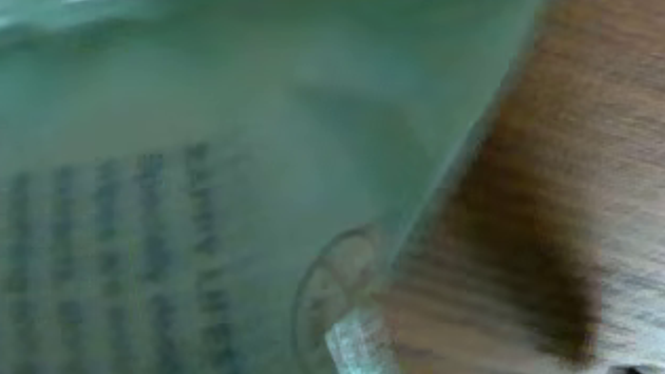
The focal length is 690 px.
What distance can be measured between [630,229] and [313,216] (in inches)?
1.64

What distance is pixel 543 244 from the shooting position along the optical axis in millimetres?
89

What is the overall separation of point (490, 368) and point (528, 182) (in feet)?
0.098

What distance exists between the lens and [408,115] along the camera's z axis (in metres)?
0.080

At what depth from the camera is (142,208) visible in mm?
76

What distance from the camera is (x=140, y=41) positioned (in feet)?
0.259

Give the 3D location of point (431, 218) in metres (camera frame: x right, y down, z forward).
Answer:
(0.013, 0.004, 0.089)

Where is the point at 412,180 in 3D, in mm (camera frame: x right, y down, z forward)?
(10, -1, 84)

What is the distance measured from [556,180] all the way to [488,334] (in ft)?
0.082

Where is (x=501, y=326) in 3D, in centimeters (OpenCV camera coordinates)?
(2.4, 2.0, 9.5)

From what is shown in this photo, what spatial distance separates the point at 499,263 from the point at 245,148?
0.037 meters

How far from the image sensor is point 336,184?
83 millimetres

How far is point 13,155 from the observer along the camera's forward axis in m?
0.082

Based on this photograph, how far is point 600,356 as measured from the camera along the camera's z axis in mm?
96

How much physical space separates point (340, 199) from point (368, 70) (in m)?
0.016

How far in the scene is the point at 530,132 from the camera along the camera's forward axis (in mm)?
83

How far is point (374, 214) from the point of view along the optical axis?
0.086 metres
